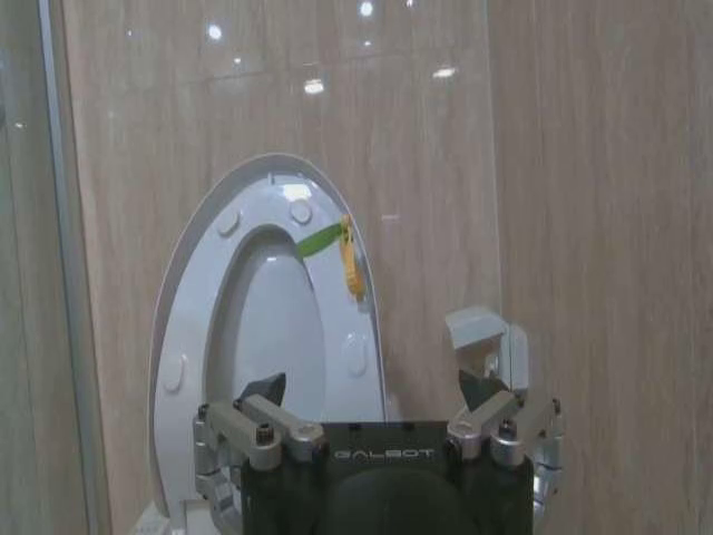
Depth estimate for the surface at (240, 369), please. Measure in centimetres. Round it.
Roughly 63 centimetres.
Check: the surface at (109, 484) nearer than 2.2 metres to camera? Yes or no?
Yes.
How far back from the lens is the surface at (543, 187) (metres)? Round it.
I'd say 0.62 metres.
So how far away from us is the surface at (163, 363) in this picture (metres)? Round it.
Somewhere near 0.60 metres.
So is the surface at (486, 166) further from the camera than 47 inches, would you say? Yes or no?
No.
